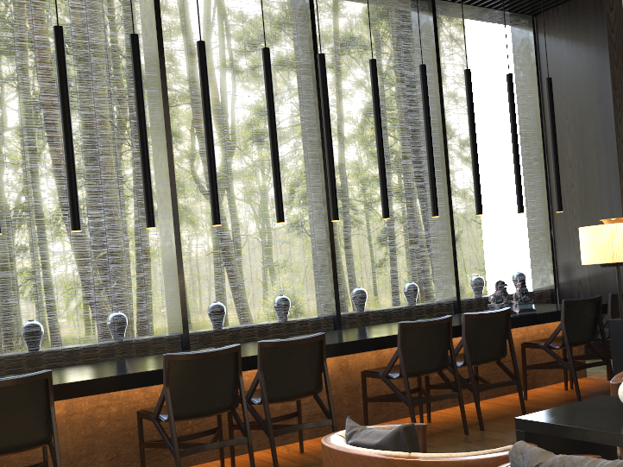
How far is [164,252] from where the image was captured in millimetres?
6584

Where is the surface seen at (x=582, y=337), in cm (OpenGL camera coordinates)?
(217, -83, -597)

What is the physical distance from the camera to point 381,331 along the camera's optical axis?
587cm

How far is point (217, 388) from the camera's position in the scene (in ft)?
14.3

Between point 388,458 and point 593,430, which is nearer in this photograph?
point 388,458

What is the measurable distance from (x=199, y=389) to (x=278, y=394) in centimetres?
51

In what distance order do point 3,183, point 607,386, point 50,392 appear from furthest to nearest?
point 607,386 > point 3,183 > point 50,392

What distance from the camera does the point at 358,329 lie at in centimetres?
636

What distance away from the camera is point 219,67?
6.79 metres

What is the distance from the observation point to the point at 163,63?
646 centimetres

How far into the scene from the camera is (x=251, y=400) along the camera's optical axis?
4610mm

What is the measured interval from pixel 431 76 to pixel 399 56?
17.0 m

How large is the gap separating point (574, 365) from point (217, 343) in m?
2.94

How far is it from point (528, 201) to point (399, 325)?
14.8 feet

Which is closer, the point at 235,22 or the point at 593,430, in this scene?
the point at 593,430

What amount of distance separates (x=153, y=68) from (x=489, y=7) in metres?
3.95

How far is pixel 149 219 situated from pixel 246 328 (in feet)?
6.38

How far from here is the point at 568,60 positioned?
842 cm

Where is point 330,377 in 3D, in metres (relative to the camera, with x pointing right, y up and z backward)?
(0.14, -1.07, -5.60)

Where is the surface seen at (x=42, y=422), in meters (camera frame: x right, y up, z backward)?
(-1.35, -0.95, -3.87)

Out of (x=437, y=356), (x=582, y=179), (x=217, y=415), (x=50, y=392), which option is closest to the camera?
(x=50, y=392)

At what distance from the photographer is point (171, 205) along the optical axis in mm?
6386

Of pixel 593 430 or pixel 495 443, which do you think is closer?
pixel 593 430
